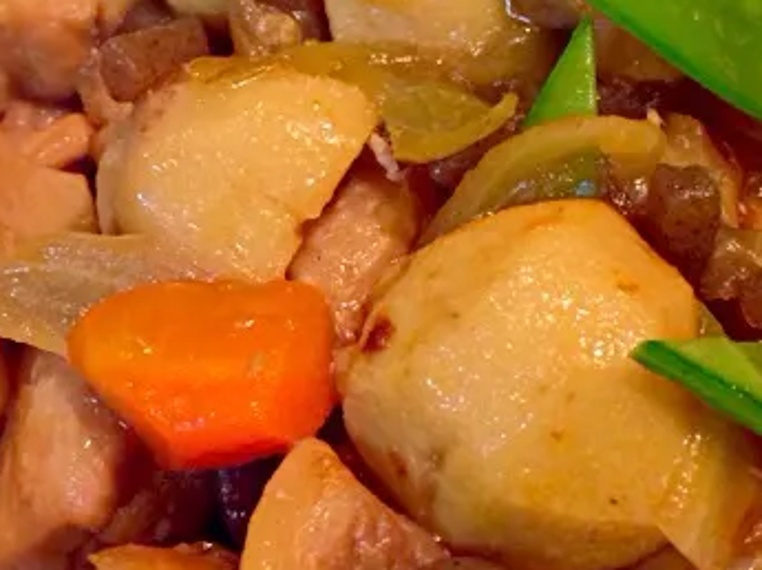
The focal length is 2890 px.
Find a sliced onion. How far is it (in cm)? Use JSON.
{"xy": [551, 166], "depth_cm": 27.7}
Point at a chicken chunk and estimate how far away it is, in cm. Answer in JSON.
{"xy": [29, 507], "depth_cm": 28.2}
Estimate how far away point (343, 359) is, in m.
0.277
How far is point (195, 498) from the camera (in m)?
0.287
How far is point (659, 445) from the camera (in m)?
0.266
